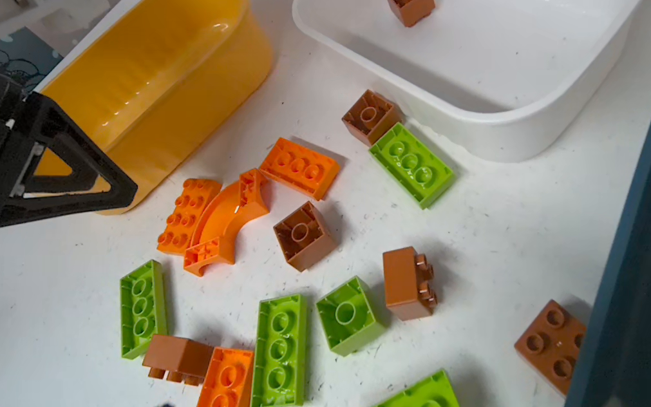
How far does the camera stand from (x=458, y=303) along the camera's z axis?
0.26m

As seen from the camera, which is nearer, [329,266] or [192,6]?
[329,266]

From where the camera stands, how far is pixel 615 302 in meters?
0.17

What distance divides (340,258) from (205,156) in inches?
7.38

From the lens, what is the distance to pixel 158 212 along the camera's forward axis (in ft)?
1.39

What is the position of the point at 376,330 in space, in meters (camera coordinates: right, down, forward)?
(0.032, 0.071, 0.262)

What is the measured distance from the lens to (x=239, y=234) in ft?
1.20

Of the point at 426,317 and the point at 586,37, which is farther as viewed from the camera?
the point at 586,37

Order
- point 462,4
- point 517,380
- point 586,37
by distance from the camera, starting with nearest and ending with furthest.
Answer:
1. point 517,380
2. point 586,37
3. point 462,4

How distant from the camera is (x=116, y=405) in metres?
0.35

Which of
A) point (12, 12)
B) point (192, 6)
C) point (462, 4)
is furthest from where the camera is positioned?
point (192, 6)

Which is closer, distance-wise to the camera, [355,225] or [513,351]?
[513,351]

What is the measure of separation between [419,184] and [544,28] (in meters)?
0.15

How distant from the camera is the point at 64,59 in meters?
0.66

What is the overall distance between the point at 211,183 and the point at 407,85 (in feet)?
0.67

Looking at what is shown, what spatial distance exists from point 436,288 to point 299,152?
15.9 centimetres

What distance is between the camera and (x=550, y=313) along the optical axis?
21.1 centimetres

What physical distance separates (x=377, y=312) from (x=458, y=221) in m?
0.08

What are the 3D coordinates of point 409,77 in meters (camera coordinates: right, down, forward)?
(0.072, -0.098, 0.351)

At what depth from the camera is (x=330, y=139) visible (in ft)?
1.20

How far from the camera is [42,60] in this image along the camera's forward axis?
711 mm

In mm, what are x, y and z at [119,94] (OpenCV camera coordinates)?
(-224, -115, 520)

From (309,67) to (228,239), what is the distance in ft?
0.56
